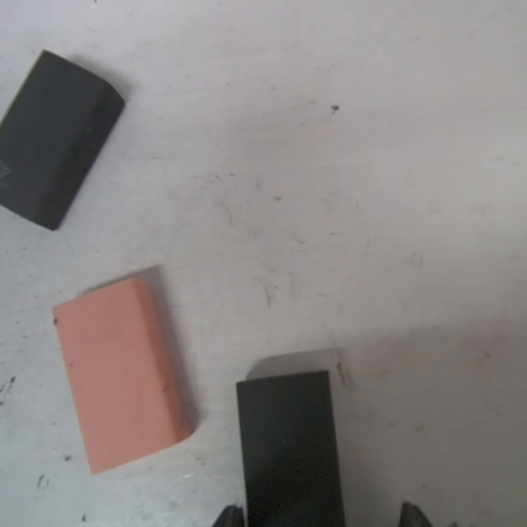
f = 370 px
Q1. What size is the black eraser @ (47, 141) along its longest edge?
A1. Around 45mm, longest side.

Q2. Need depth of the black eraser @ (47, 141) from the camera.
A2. Its depth is about 108mm.

